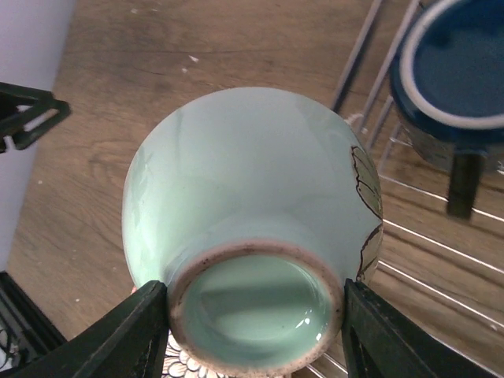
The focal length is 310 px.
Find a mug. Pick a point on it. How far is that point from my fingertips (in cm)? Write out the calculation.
Where the fingertips would meet: pixel (255, 299), depth ≈ 9.5 cm
Mug: pixel (253, 200), depth ≈ 8.9 cm
Ahead = object depth - fingertip depth = 8.9 - 9.5 = -0.6 cm
Right of the fingertips ≈ -0.1 cm
Down from the fingertips ≈ -3.1 cm
Distance = sqrt(ahead^2 + right^2 + down^2) = sqrt((-0.6)^2 + (-0.1)^2 + (-3.1)^2) = 3.2 cm
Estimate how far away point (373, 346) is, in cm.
7.0
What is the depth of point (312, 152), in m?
0.099
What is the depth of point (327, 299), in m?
0.086
